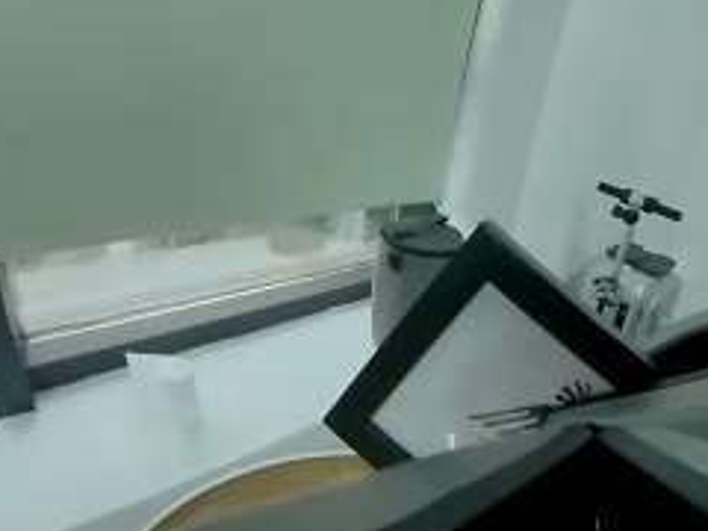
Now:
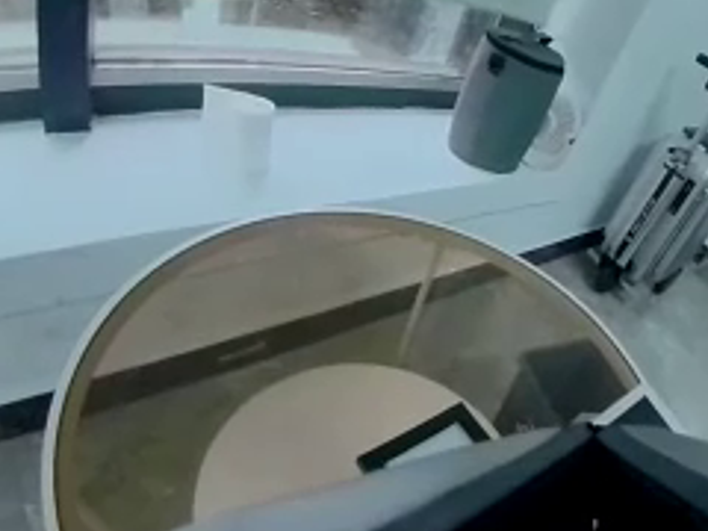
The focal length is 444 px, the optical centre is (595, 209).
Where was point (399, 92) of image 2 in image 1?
[315, 298]
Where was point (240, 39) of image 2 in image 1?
[157, 278]
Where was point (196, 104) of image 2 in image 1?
[125, 367]
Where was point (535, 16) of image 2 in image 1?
[431, 196]
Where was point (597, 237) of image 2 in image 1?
hidden
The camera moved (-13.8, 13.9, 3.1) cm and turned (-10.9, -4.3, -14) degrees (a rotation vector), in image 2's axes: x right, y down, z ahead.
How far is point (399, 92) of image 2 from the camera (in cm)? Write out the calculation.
Same point in image 1: (315, 298)
Lens distortion: too large to triangulate
Depth ≈ 97.5 cm
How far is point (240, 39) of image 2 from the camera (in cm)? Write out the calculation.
Same point in image 1: (157, 278)
Lens distortion: too large to triangulate
Depth ≈ 76.6 cm
